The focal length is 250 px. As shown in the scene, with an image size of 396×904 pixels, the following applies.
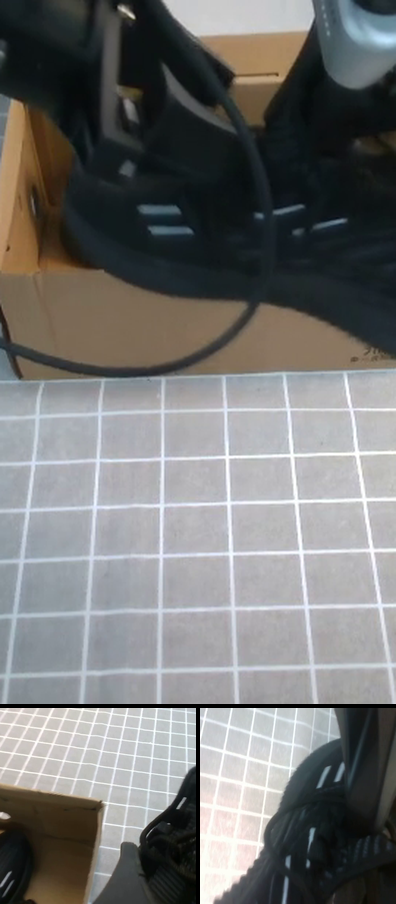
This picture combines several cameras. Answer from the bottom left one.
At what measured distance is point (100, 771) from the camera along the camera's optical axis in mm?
526

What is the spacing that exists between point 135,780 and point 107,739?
135mm

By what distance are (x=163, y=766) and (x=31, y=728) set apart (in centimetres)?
32.5

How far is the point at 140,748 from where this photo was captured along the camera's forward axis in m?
0.563

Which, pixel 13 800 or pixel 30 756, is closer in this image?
pixel 13 800

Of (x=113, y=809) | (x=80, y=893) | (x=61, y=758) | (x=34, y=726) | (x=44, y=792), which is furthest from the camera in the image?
(x=34, y=726)

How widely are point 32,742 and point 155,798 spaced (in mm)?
309

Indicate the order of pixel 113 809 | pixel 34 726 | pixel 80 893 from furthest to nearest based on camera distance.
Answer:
pixel 34 726 → pixel 113 809 → pixel 80 893

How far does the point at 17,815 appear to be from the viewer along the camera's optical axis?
395 mm

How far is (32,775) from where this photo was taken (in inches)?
20.58

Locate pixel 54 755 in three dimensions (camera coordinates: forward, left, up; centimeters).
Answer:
(55.5, 9.6, 11.3)

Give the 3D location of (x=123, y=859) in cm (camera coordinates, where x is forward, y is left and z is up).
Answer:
(9.2, -1.0, -2.0)

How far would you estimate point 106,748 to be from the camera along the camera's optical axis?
56.5 cm

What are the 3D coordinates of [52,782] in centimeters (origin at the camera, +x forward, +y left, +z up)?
(51.2, 9.4, 4.8)

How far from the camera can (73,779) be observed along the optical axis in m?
0.516

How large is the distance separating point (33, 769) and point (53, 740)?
9.3 cm

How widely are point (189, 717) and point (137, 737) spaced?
15.0cm

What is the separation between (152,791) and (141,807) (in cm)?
4.5

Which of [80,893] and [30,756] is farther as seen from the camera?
[30,756]

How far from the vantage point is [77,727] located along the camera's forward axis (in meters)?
0.605

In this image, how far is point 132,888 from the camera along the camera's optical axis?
0.071m

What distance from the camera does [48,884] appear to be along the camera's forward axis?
386 millimetres

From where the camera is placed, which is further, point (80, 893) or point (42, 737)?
point (42, 737)
